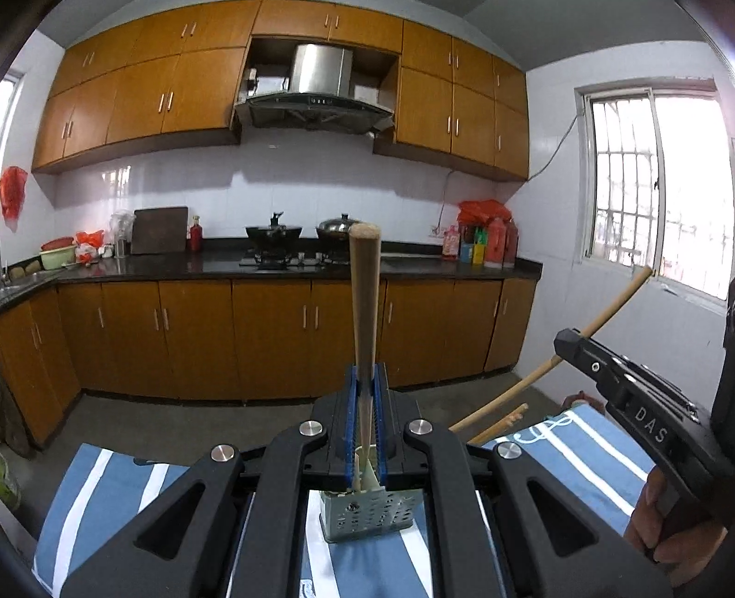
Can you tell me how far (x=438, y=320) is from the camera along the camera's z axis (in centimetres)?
160.4

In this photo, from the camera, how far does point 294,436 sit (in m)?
0.072

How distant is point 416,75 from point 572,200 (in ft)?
4.156

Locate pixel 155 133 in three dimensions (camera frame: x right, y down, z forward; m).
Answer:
(-1.120, -0.878, 1.010)

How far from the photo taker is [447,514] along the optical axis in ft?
0.151

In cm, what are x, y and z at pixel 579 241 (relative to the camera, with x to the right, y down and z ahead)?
(137.7, -37.5, 145.8)

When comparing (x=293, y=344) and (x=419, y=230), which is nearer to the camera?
(x=293, y=344)

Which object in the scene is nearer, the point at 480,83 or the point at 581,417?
the point at 581,417

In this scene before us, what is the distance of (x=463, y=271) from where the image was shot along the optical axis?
1.629 m

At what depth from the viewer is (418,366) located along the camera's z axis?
1.662 metres

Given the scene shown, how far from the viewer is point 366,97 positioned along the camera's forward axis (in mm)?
1631

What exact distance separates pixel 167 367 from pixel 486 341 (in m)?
1.916

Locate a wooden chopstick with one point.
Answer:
(365, 295)

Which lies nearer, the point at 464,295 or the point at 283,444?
the point at 283,444

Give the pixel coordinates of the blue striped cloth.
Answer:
(594, 444)

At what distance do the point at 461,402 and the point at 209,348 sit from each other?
4.782 ft

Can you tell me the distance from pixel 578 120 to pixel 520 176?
660 millimetres

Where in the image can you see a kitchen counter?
(413, 270)

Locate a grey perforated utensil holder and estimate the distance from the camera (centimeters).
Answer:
(367, 514), 27.1 centimeters

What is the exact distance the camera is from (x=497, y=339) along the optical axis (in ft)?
5.921

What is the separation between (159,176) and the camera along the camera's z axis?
136.9 centimetres
